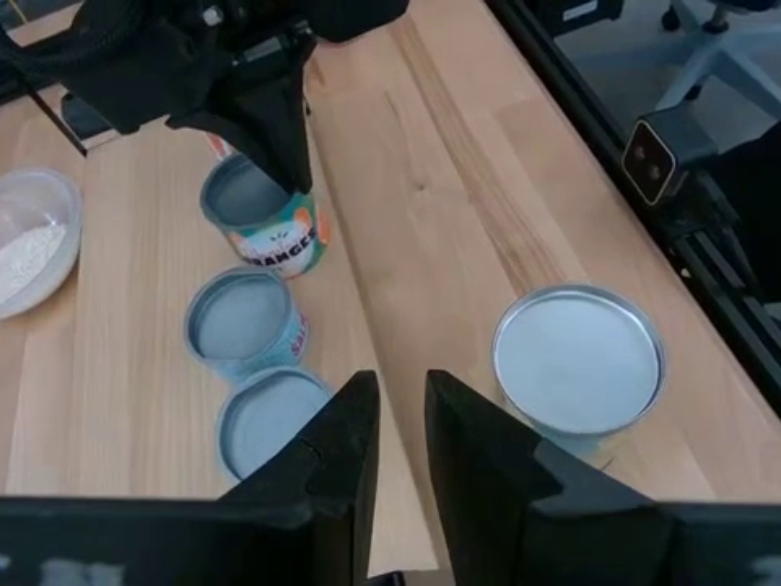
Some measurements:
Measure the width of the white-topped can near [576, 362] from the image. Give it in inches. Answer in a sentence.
The white-topped can near [576, 362] has a width of 2.7 inches.
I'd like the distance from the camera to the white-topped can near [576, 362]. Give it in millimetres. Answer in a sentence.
Relative to the camera, the white-topped can near [576, 362] sits at a depth of 222 millimetres.
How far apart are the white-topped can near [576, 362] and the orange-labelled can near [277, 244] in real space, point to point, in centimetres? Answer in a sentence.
As the crow flies, the white-topped can near [576, 362] to the orange-labelled can near [277, 244] is 17.5 centimetres.
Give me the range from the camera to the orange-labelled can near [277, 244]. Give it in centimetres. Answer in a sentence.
The orange-labelled can near [277, 244] sits 31.1 centimetres from the camera.
